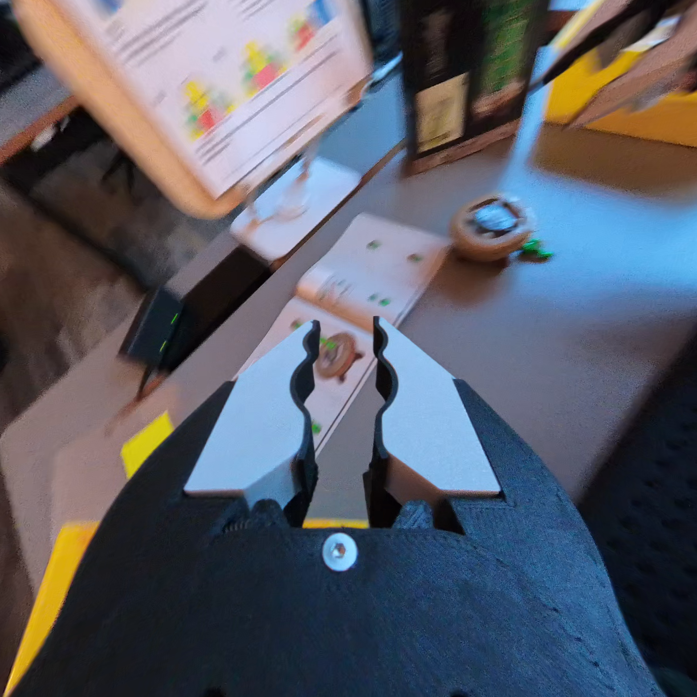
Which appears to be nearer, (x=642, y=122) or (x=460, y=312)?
(x=460, y=312)

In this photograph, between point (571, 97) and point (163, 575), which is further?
point (571, 97)

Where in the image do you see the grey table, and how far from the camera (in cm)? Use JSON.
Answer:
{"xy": [528, 358], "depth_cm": 34.8}

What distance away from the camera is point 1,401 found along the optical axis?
1.573 metres

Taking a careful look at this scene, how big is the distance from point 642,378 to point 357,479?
0.327m

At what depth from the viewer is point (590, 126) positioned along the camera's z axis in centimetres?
46.4

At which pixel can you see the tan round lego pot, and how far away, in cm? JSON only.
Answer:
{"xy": [490, 233], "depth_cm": 37.0}

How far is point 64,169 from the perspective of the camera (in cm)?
260.8

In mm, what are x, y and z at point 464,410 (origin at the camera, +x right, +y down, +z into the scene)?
(33, 18, 83)

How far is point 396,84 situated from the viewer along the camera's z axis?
0.646 meters

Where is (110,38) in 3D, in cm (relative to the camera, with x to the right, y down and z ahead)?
(-23.0, -30.0, 28.2)

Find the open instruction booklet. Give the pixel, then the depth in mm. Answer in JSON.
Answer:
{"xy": [369, 271], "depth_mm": 451}

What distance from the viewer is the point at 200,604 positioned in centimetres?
4.5

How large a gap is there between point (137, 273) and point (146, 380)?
5.111 feet

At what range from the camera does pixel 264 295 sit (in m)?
0.486

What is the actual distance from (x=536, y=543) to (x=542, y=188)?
544 millimetres

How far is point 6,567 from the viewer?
120.3 centimetres

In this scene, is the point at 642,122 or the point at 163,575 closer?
the point at 163,575

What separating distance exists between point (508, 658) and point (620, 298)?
449 mm

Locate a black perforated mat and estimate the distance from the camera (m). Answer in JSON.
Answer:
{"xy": [641, 471], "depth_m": 0.265}

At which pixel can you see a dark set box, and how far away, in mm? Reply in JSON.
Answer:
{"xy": [464, 75], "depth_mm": 408}

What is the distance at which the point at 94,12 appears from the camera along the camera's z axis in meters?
0.271
